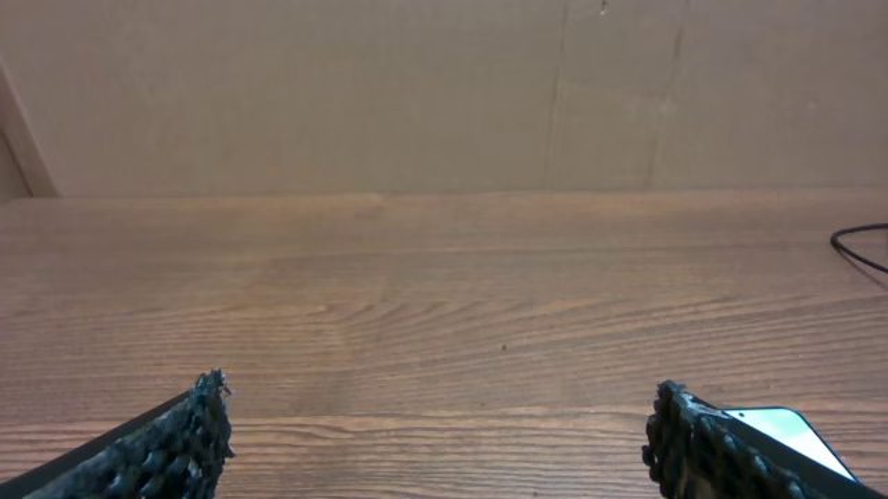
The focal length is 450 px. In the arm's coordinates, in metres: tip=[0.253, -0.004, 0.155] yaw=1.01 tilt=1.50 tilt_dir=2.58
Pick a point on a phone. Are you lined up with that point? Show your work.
Phone: at (779, 422)
Going straight down, the gripper lands: below the picture
Offset right in the picture ≈ 0.212 m
Offset up in the picture ≈ 0.123 m
Picture right, in the arm's axes = (cos(yaw), sin(yaw)) = (cos(1.01), sin(1.01)) = (0.532, 0.847)
Picture up, in the arm's axes = (-sin(yaw), cos(yaw)) = (-0.847, 0.532)
Move = offset right · picture right + offset up · picture up = 0.212 · (0.532, 0.847) + 0.123 · (-0.847, 0.532) = (0.009, 0.245) m
New position = tip + move = (0.253, -0.004) + (0.009, 0.245) = (0.262, 0.241) m
Length of the move = √(0.009² + 0.245²) = 0.245 m
Lined up (within 0.02 m)? 0.245 ≥ 0.02, so no
